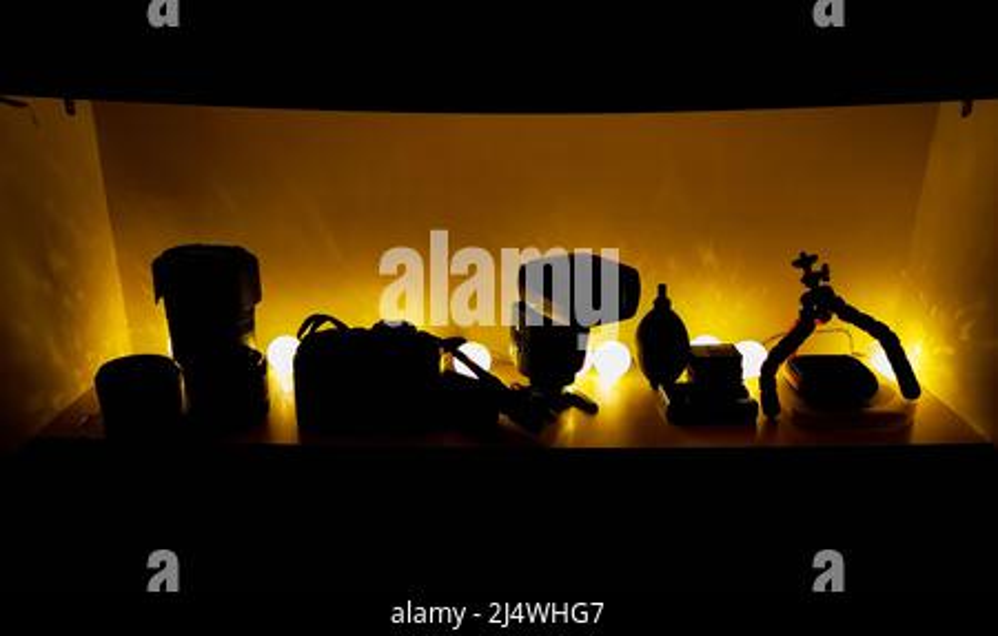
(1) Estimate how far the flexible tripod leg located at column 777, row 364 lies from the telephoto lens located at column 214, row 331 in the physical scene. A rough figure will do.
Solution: Approximately 604 mm
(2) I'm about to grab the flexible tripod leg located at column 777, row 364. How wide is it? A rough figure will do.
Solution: Approximately 18 mm
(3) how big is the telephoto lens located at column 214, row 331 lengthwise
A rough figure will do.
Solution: Approximately 197 mm
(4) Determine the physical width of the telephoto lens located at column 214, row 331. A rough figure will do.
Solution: Approximately 88 mm
